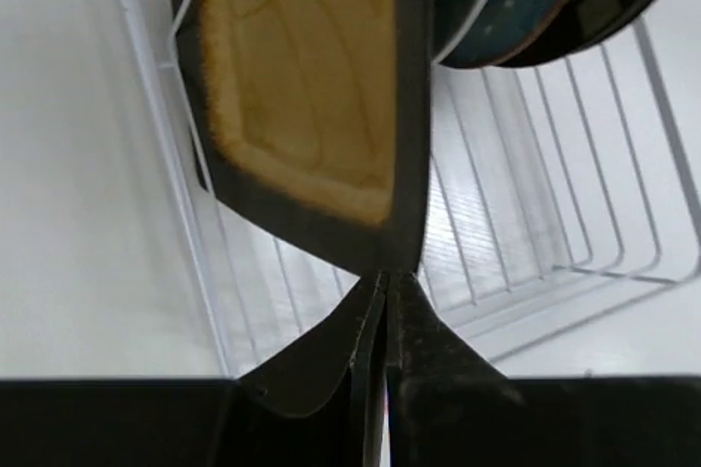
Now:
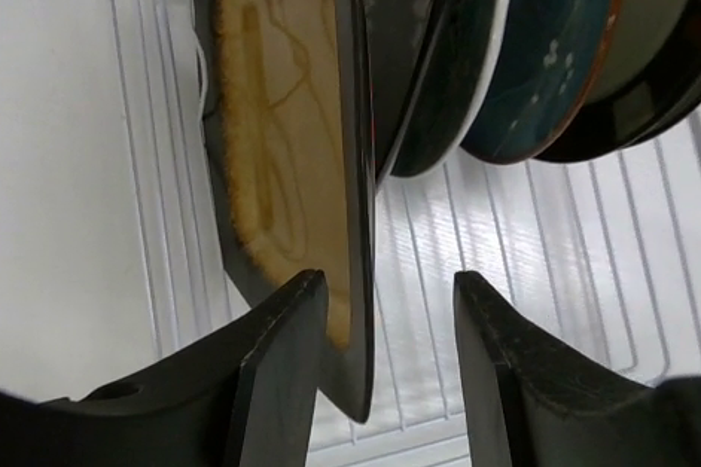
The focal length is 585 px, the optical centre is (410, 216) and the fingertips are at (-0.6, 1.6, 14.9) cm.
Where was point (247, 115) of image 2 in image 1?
[229, 20]
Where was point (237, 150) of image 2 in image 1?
[217, 58]
